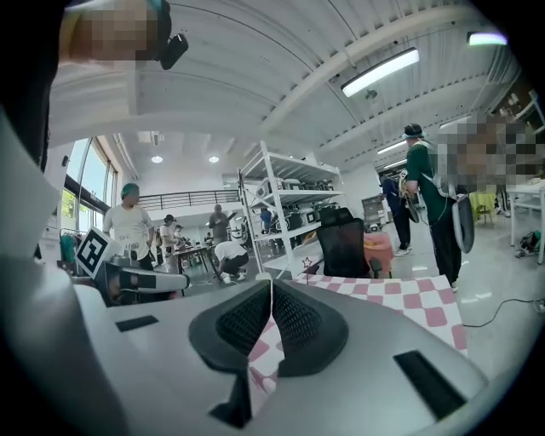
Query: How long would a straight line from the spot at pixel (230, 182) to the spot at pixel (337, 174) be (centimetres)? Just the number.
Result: 649.2
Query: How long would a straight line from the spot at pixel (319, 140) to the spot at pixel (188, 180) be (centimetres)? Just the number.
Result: 657.3
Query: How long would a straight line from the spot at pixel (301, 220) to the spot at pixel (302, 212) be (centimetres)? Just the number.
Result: 11.0
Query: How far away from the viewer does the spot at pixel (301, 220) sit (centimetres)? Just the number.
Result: 169.3
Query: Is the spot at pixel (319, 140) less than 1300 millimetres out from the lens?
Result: No
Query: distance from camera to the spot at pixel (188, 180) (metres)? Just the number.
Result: 6.137
